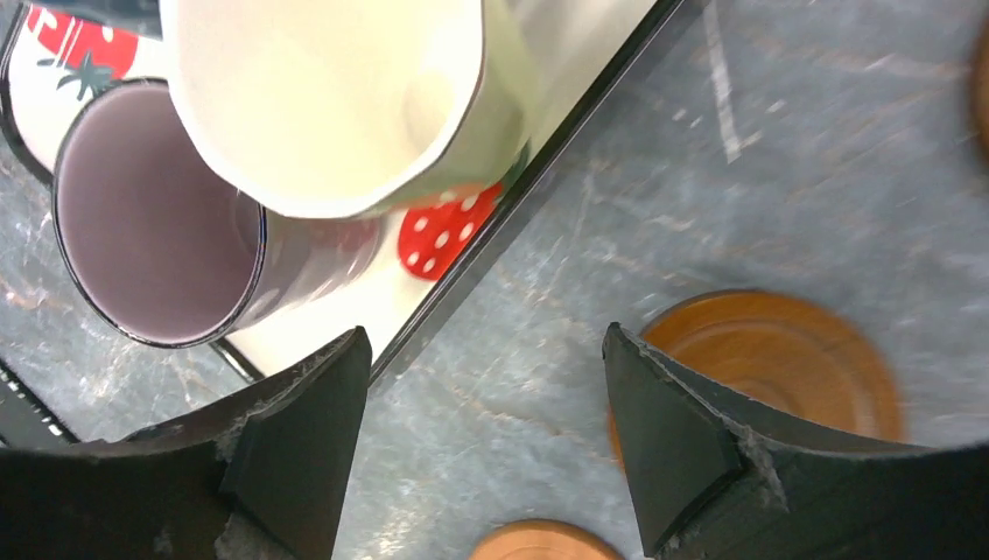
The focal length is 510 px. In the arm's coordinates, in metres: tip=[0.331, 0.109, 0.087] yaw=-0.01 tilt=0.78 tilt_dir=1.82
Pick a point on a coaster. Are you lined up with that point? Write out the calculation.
Coaster: pixel (757, 338)
Where the gripper would land, going straight down: (533, 294)
Error right in the image ~ 0.092 m
Error up in the image ~ -0.012 m
Image right, in the arm's axes = (cos(yaw), sin(yaw)) = (cos(-0.01), sin(-0.01)) = (1.000, -0.010)
Image up, in the arm's axes = (-sin(yaw), cos(yaw)) = (0.010, 1.000)
Move = error right * image right + error up * image up = 0.092 * (1.000, -0.010) + (-0.012) * (0.010, 1.000) = (0.092, -0.013) m
Goal = tip + move = (0.331, 0.109) + (0.092, -0.013) = (0.423, 0.096) m
Distance to move = sqrt(0.092**2 + (-0.013)**2) = 0.093 m
Lined up (within 0.02 m)? 0.093 >= 0.02, so no
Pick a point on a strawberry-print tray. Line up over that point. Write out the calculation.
Strawberry-print tray: pixel (70, 55)
Where the gripper would land, going straight down: (533, 294)
Error right in the image ~ -0.252 m
Error up in the image ~ 0.119 m
Image right, in the arm's axes = (cos(yaw), sin(yaw)) = (cos(-0.01), sin(-0.01)) = (1.000, -0.010)
Image up, in the arm's axes = (-sin(yaw), cos(yaw)) = (0.010, 1.000)
Move = error right * image right + error up * image up = -0.252 * (1.000, -0.010) + 0.119 * (0.010, 1.000) = (-0.251, 0.122) m
Goal = tip + move = (0.331, 0.109) + (-0.251, 0.122) = (0.080, 0.231) m
Distance to move = sqrt((-0.251)**2 + 0.122**2) = 0.279 m
Lined up already (within 0.02 m)? 0.279 >= 0.02, so no
